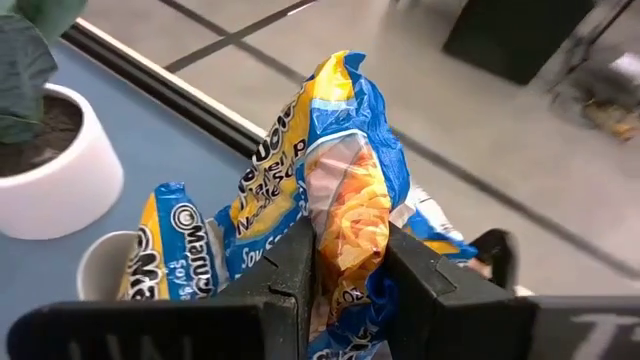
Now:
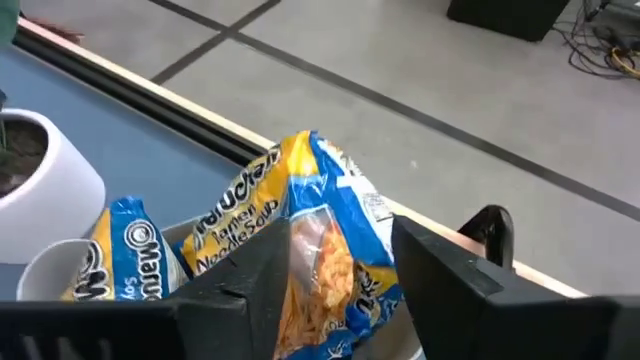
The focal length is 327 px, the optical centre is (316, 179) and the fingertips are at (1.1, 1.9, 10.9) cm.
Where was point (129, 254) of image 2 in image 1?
[177, 237]
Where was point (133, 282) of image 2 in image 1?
[182, 264]
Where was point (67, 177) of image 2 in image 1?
[95, 157]
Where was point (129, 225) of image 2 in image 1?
[174, 208]
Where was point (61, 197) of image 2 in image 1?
[87, 177]
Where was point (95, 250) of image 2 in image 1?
[144, 234]
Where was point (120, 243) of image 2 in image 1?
[168, 226]
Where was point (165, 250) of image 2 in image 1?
[209, 233]
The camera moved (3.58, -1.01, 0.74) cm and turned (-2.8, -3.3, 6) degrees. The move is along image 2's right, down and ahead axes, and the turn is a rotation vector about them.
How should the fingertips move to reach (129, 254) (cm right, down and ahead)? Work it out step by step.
In image 1: (177, 237)
Lens distortion: small
Without the rotation = (177, 237) rotated by (2.8, 3.3, -6) degrees = (205, 232)
Parallax in x = 205 - 129 = 76 px
Pixels from centre = 205 - 316 = -111 px
Depth = (focal length * move right - pixels from centre * move ahead) / parallax = (327 * 3.58 - (-111) * 0.74) / 76 = (1170.66 - (-82.14)) / 76 = 1252.8 / 76 = 16.5 cm
Right of the camera = (x - centre x) * depth / focal length = (129 - 316) * 16.5 / 327 = -9.4 cm
Down from the camera = (y - centre y) * depth / focal length = (254 - 179) * 16.5 / 327 = 3.8 cm
From the fingertips = (right, down, depth) - fingertips = (-9.4, 3.8, 16.5) - (1.1, 1.9, 10.9) = (-10.5, 1.9, 5.6) cm
Between the fingers? no
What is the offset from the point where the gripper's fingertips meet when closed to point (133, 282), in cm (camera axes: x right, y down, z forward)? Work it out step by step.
In image 1: (182, 264)
Lens distortion: small
Without the rotation = (182, 264) rotated by (2.8, 3.3, -6) degrees = (213, 258)
Parallax in x = 213 - 133 = 80 px
Pixels from centre = 213 - 316 = -103 px
Depth = (focal length * move right - pixels from centre * move ahead) / parallax = (327 * 3.58 - (-103) * 0.74) / 80 = (1170.66 - (-76.22)) / 80 = 1246.88 / 80 = 15.6 cm
Right of the camera = (x - centre x) * depth / focal length = (133 - 316) * 15.6 / 327 = -8.7 cm
Down from the camera = (y - centre y) * depth / focal length = (282 - 179) * 15.6 / 327 = 4.9 cm
From the fingertips = (right, down, depth) - fingertips = (-8.7, 4.9, 15.6) - (1.1, 1.9, 10.9) = (-9.8, 3.0, 4.7) cm
Between the fingers? no
